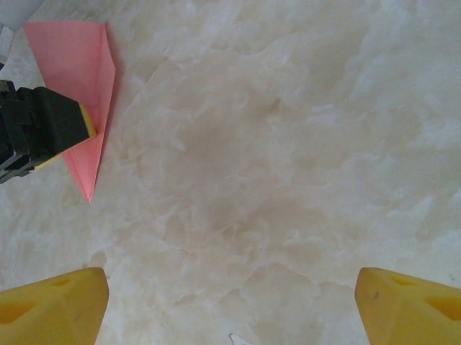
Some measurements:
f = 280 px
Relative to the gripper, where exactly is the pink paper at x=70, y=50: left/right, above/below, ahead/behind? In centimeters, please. 17 cm left, 6 cm up, 26 cm forward
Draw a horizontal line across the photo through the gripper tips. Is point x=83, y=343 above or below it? below
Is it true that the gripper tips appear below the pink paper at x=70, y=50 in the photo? yes
